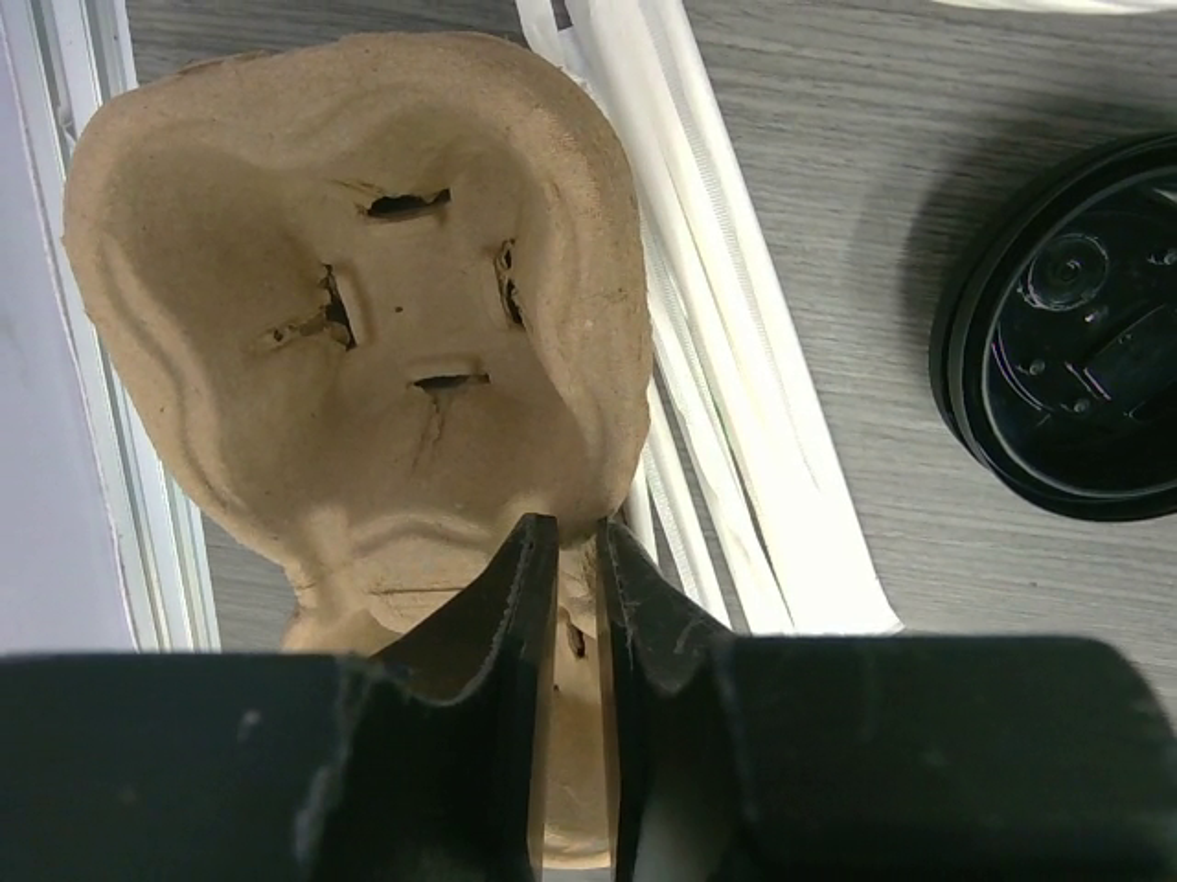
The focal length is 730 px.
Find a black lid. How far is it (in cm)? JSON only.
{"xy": [1056, 322], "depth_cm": 17.7}
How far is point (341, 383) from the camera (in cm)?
18.1
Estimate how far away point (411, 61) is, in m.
0.11
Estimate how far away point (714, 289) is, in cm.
19.5
